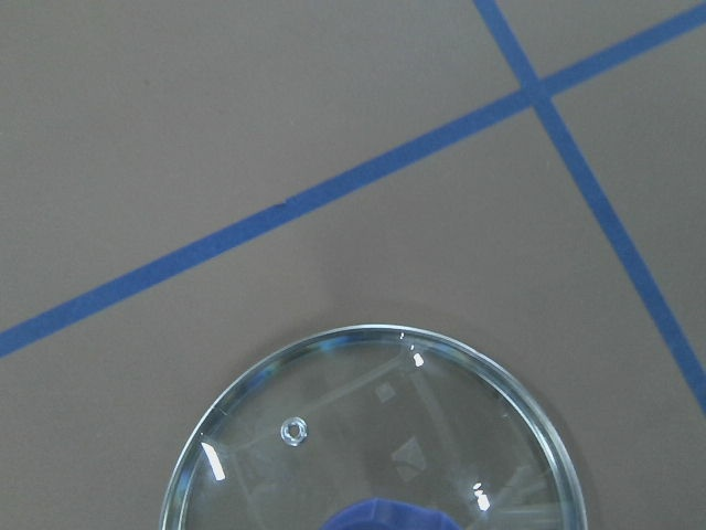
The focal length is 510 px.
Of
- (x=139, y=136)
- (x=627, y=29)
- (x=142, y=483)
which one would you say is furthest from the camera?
(x=627, y=29)

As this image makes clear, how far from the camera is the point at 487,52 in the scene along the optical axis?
25.1cm

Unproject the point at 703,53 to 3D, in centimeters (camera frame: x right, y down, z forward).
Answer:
(17.8, -10.8, 25.8)

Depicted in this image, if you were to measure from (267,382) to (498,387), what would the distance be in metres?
0.102

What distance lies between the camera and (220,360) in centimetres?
22.5

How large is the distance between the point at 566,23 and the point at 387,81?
96 mm

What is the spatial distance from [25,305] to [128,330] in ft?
0.152

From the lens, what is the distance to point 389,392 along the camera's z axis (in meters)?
0.227

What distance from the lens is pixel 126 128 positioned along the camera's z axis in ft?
0.777

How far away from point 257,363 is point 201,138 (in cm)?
10.7

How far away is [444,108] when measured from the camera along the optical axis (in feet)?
0.808

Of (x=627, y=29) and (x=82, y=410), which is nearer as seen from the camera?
(x=82, y=410)

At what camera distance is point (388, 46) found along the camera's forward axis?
9.80 inches

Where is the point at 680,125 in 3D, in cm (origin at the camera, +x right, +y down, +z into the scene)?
(16.1, -7.0, 25.2)

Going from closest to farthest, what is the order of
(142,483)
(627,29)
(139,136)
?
(142,483)
(139,136)
(627,29)

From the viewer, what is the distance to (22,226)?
0.228m

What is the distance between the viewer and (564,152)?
0.246 m

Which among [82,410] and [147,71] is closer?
[82,410]

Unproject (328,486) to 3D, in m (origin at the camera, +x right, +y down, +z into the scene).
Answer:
(-0.011, 0.094, 0.220)

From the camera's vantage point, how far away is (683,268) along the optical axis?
242mm

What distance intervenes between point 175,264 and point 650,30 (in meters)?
0.260
